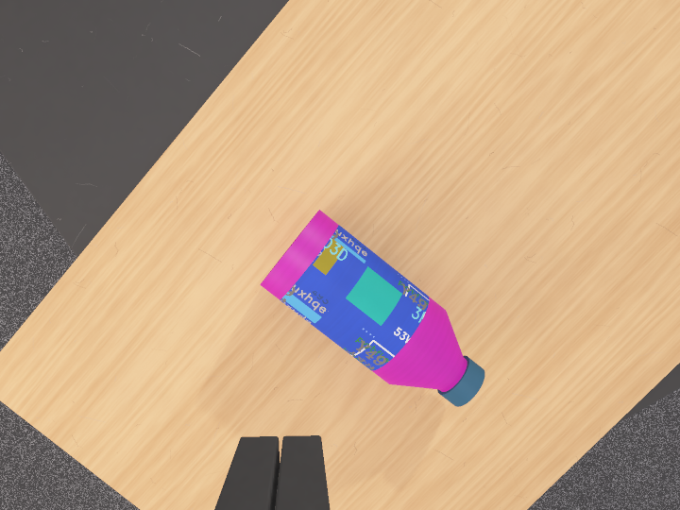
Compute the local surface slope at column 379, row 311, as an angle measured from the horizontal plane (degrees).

15

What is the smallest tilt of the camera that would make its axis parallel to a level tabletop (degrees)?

81

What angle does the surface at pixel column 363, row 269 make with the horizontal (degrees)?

43

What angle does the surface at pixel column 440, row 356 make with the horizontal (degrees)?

35

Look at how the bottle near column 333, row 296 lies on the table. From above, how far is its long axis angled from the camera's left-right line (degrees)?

39

